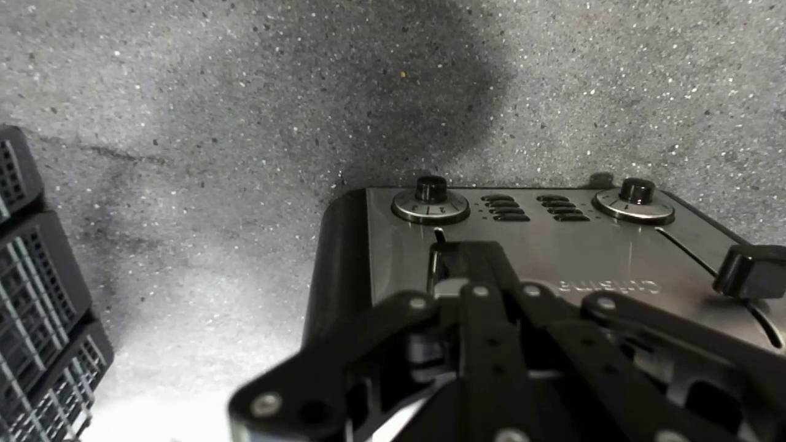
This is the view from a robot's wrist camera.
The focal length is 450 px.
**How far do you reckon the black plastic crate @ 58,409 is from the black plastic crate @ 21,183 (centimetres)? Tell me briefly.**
Straight line: 15.3 cm.

